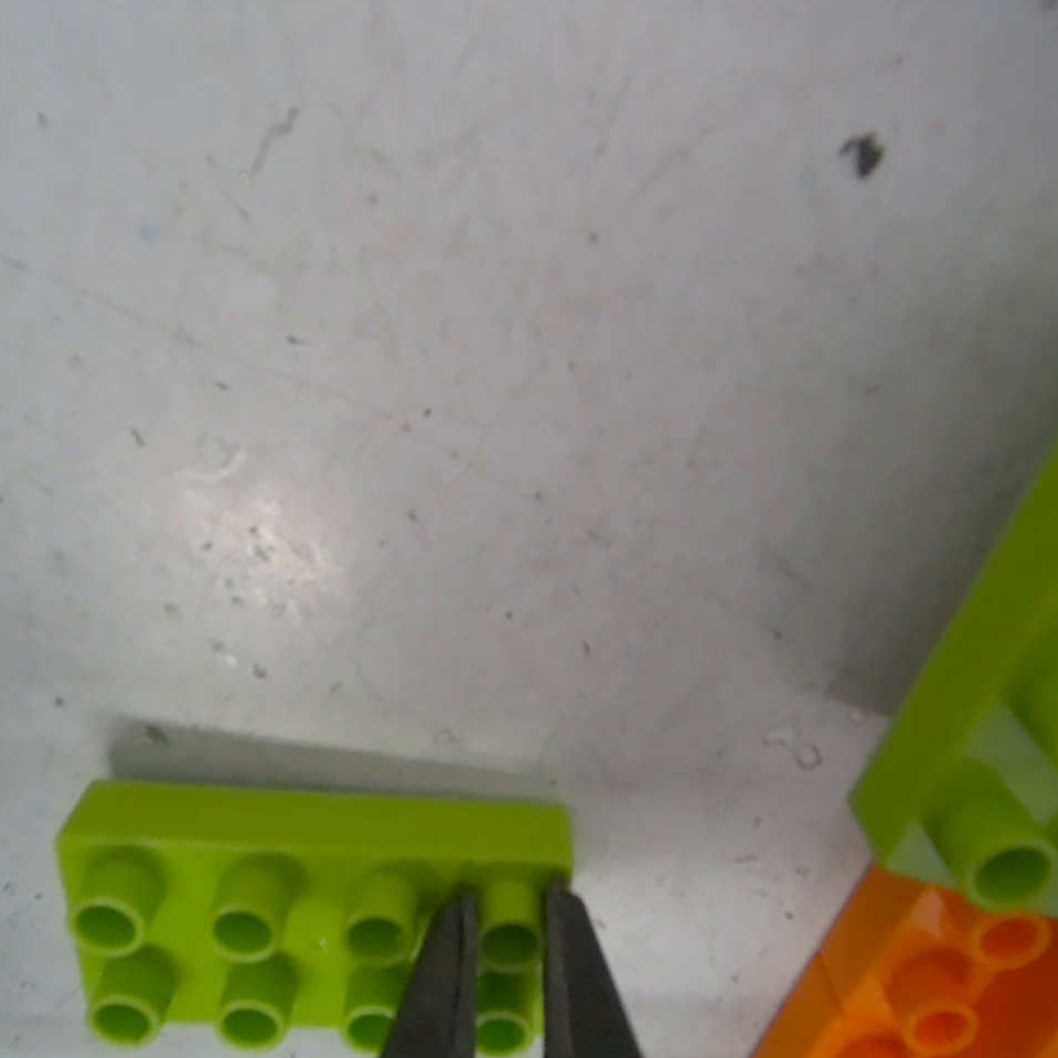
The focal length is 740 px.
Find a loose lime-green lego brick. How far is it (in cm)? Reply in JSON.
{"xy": [305, 843], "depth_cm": 9.1}
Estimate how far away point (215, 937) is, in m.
0.091
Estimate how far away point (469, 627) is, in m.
0.091
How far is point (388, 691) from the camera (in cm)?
9.5
